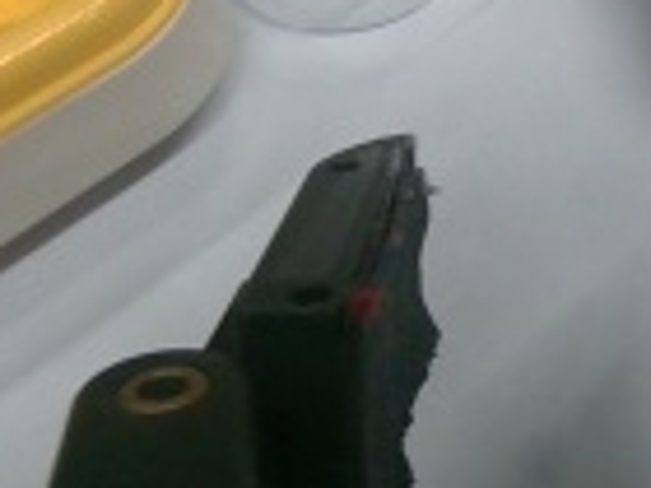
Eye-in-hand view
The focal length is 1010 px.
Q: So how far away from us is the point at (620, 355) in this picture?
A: 138 mm
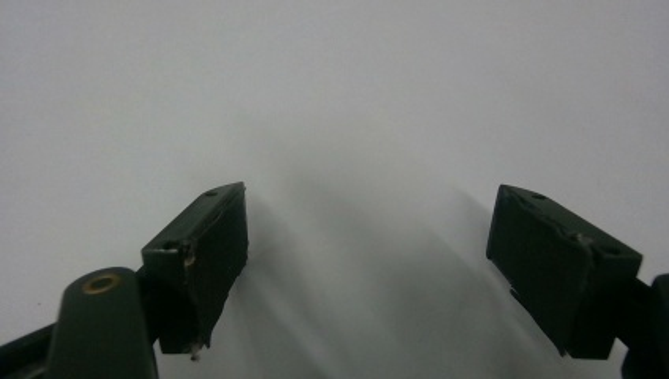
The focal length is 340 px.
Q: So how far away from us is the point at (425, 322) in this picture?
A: 116 mm
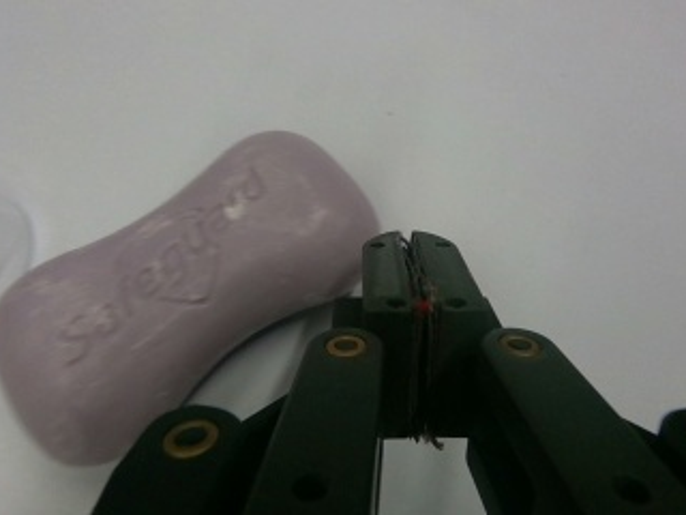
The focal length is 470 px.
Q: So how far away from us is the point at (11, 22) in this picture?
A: 182 mm
